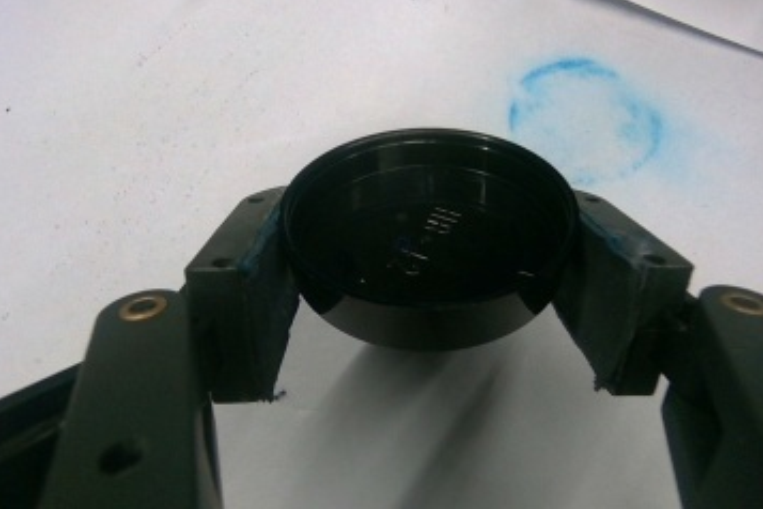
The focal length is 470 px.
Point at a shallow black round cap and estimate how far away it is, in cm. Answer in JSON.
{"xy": [430, 212], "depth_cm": 9.9}
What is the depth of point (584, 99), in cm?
14.9
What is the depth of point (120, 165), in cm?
16.3
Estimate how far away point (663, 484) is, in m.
0.104
